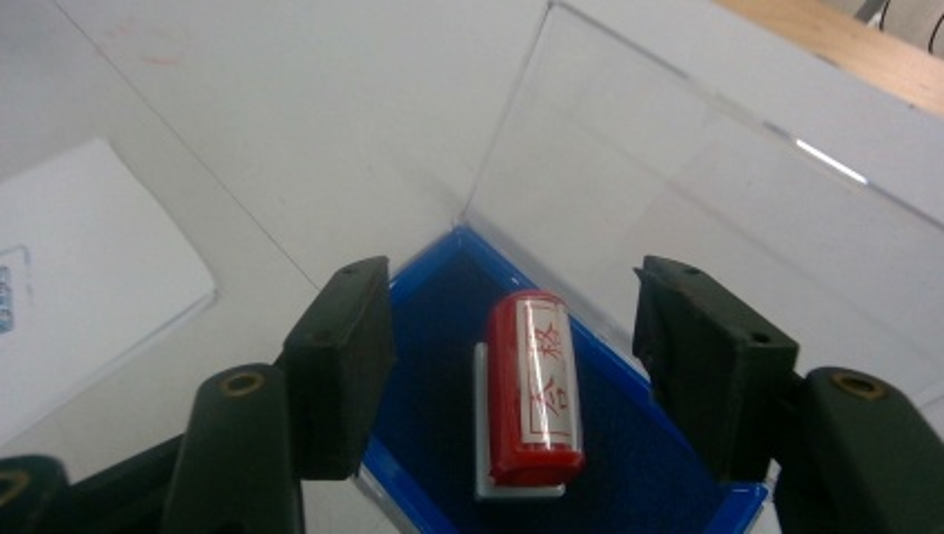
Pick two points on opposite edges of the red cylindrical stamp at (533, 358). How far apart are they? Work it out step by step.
Physical size ≈ 5.1 cm
Opposite edges: (531, 290), (538, 483)
Size in pixels = √((538 - 531)² + (483 - 290)²) = 193 px
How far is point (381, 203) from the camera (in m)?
0.210
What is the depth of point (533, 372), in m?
0.124
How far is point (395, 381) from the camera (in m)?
0.155
